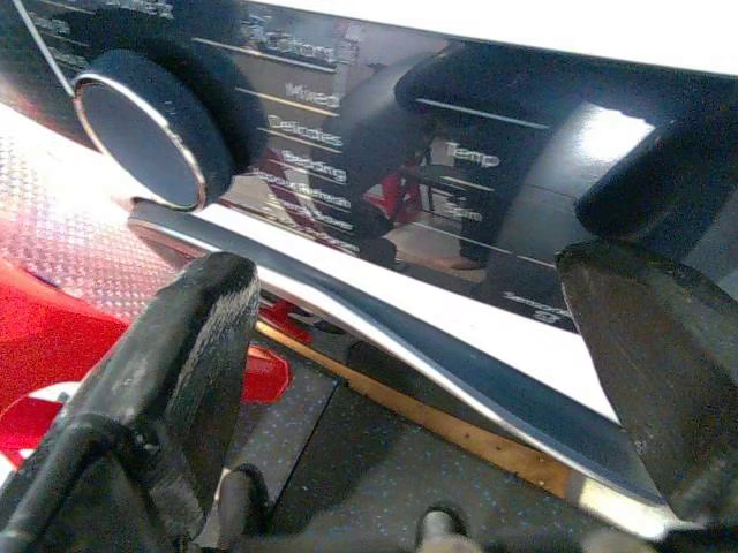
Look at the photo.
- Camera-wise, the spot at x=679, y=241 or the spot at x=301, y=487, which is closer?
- The spot at x=679, y=241.
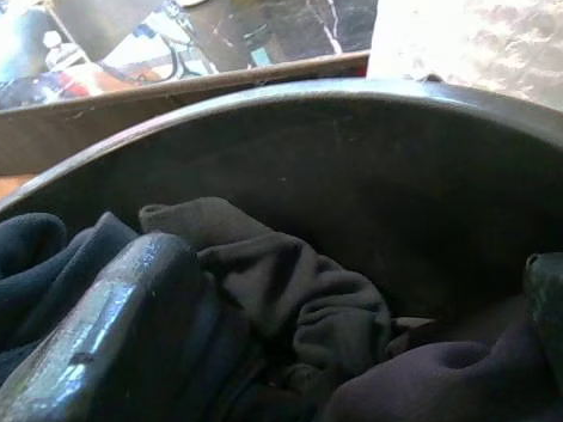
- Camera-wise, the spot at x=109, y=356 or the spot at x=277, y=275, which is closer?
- The spot at x=109, y=356.
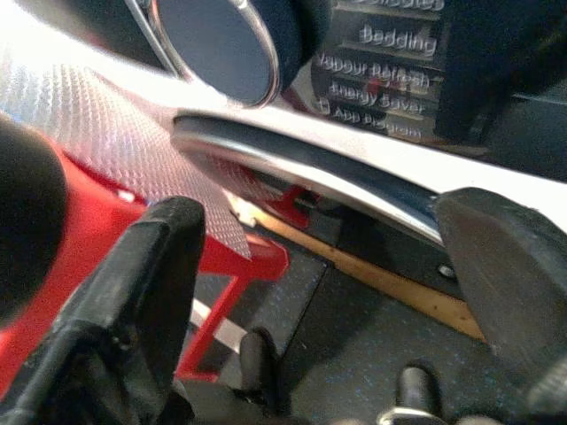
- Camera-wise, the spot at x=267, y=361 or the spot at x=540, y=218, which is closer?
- The spot at x=540, y=218.
